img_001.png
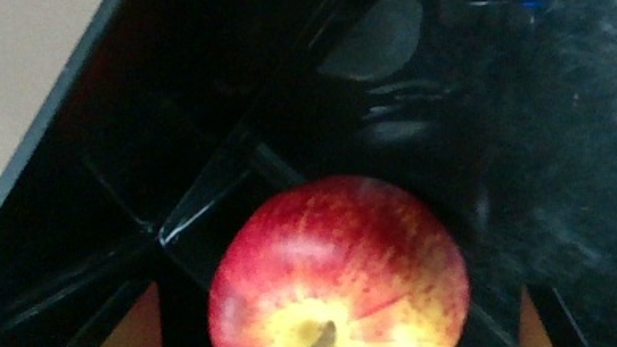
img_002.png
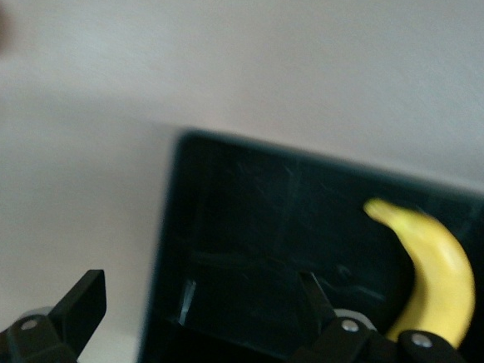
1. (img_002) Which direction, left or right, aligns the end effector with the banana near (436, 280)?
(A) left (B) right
B
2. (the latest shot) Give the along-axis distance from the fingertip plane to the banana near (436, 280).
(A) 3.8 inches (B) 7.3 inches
A
